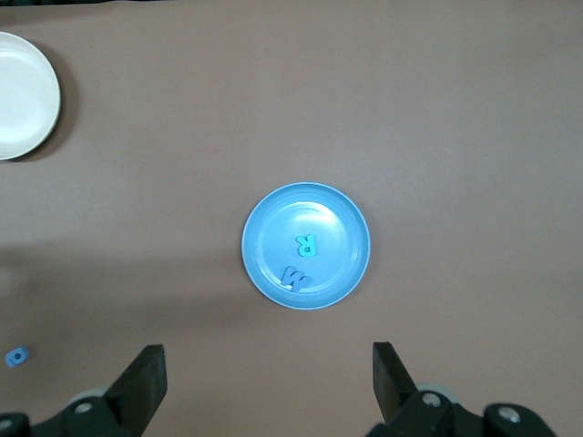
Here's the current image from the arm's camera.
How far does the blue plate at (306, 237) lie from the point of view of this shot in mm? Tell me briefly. The depth is 561 mm.
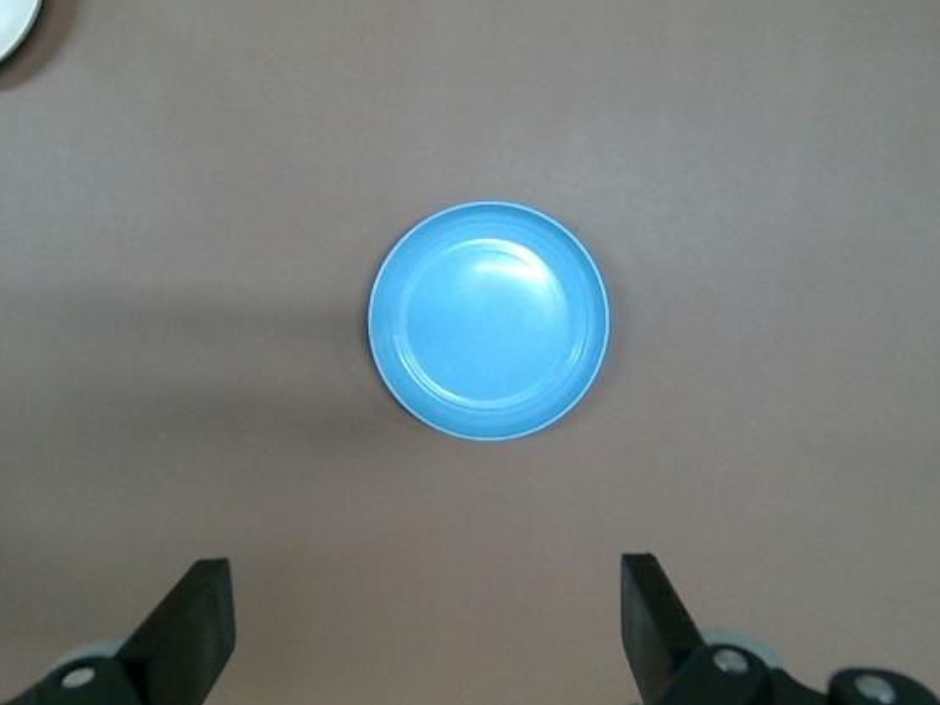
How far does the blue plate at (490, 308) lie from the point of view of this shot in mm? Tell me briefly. The depth is 560 mm.
